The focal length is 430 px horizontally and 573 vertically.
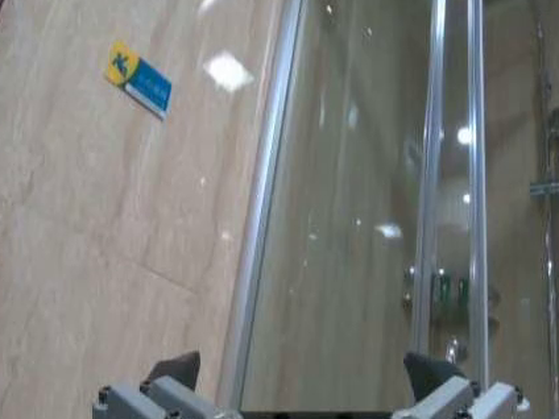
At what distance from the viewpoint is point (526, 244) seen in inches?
50.77

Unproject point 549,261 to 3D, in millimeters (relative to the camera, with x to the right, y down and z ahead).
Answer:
(774, 112, 1227)

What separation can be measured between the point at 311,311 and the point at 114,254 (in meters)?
0.334

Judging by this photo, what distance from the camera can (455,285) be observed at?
0.585m

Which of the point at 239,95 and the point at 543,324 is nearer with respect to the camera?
the point at 239,95

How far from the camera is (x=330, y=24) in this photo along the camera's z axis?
3.351 feet

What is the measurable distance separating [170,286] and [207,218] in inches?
5.02

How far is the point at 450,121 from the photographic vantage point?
0.670m

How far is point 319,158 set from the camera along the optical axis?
87.2 centimetres

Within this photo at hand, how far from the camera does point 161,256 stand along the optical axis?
0.748 meters

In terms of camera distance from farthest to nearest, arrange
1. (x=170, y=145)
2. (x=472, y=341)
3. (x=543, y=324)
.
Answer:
(x=543, y=324), (x=170, y=145), (x=472, y=341)

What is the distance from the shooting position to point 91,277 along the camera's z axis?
0.659m

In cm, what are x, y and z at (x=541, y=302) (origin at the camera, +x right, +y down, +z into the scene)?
(74.7, 19.9, 121.8)

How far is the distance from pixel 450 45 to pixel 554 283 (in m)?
0.783

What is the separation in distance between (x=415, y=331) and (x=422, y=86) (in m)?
0.318

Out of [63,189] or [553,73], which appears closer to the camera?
[63,189]

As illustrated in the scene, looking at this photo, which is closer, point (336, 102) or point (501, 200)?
point (336, 102)

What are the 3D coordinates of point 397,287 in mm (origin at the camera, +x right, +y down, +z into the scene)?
(173, 86, 632)

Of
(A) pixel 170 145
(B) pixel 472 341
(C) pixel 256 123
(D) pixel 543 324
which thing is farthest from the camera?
(D) pixel 543 324

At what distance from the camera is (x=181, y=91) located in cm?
82.1

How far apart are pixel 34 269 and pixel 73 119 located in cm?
18.3

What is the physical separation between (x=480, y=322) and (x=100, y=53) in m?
0.658

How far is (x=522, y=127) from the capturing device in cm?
140.2
